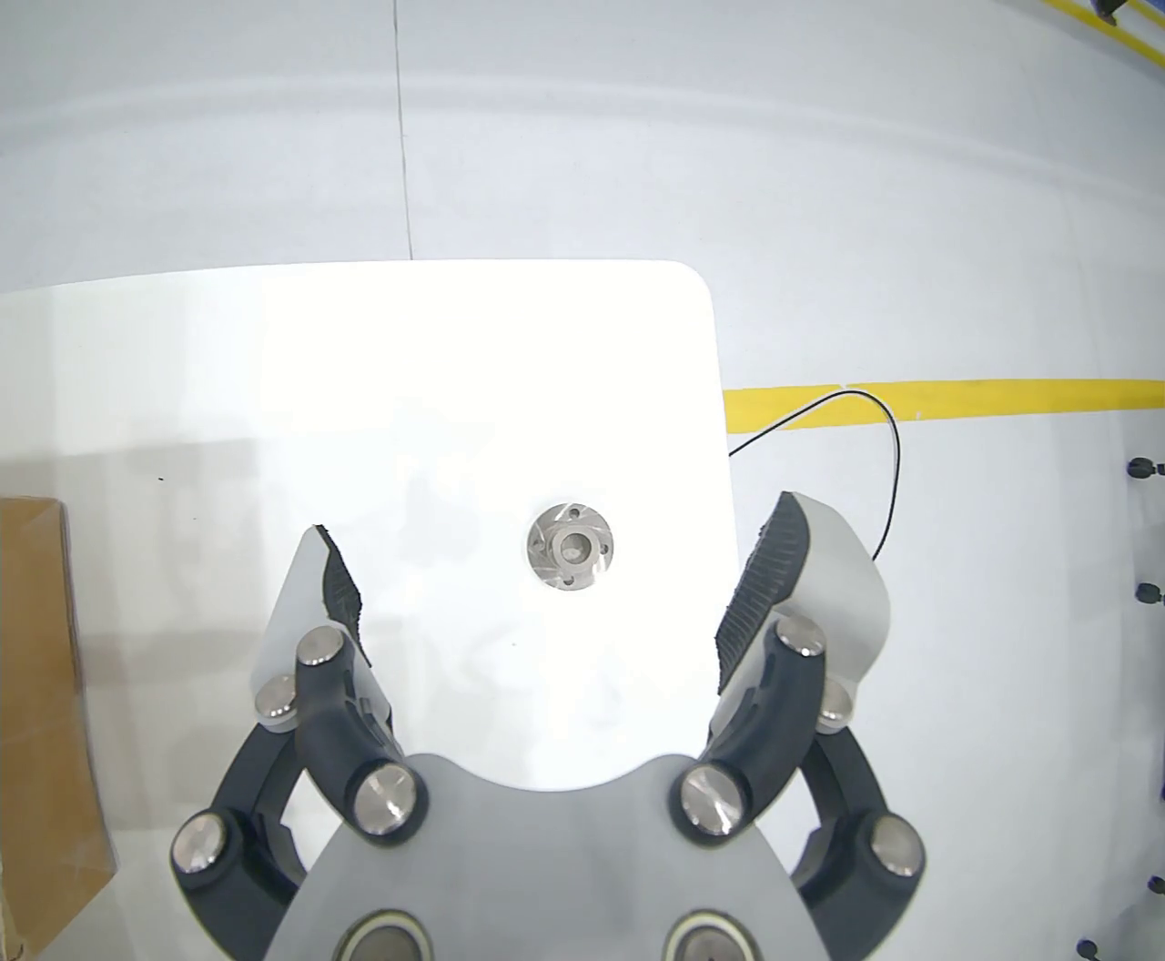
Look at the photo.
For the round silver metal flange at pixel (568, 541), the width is 0.056 metres.
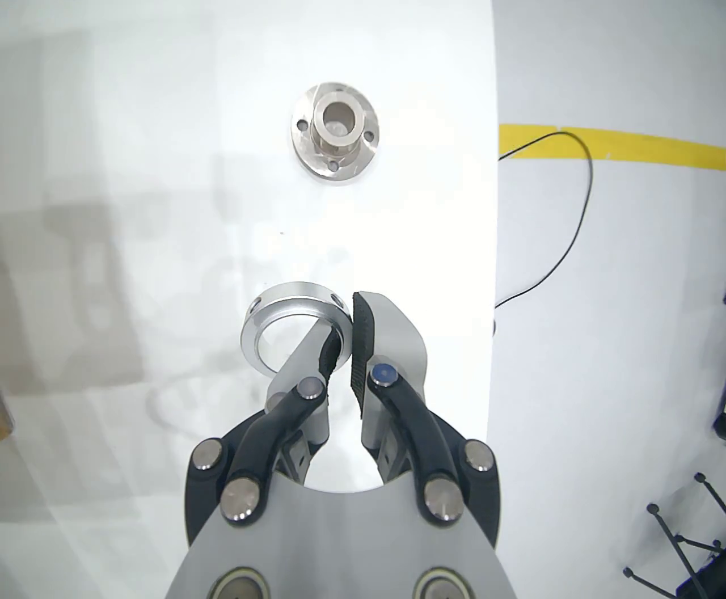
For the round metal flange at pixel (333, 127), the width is 0.059 metres.
